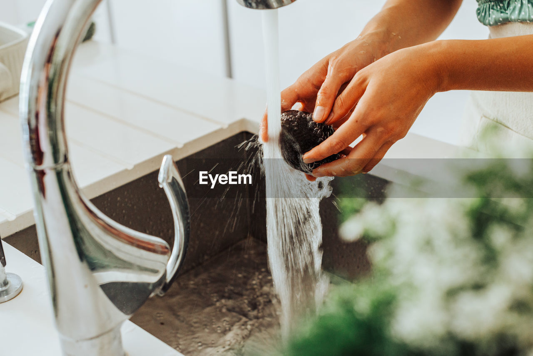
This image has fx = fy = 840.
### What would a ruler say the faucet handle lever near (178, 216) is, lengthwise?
~3.9 in

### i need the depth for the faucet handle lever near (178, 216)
~24.7 in

